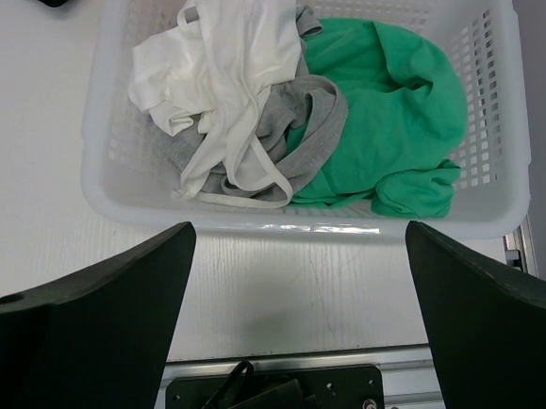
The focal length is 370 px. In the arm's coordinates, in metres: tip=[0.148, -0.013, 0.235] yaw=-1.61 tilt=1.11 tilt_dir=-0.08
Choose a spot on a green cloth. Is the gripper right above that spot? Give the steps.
Green cloth: at (398, 81)
Spot straight below the gripper: (283, 256)
Gap right in the picture ~ 0.088 m
Gap up in the picture ~ 0.134 m
Picture right, in the arm's axes = (cos(yaw), sin(yaw)) = (cos(-1.61), sin(-1.61)) = (-0.039, -0.999)
Picture up, in the arm's axes = (-sin(yaw), cos(yaw)) = (0.999, -0.039)
Move = gap right * picture right + gap up * picture up = 0.088 * (-0.039, -0.999) + 0.134 * (0.999, -0.039) = (0.130, -0.093) m
Goal = tip + move = (0.148, -0.013) + (0.130, -0.093) = (0.278, -0.106) m
Distance to move = sqrt(0.130**2 + (-0.093)**2) = 0.160 m
Lined up (within 0.02 m)? 0.160 >= 0.02, so no
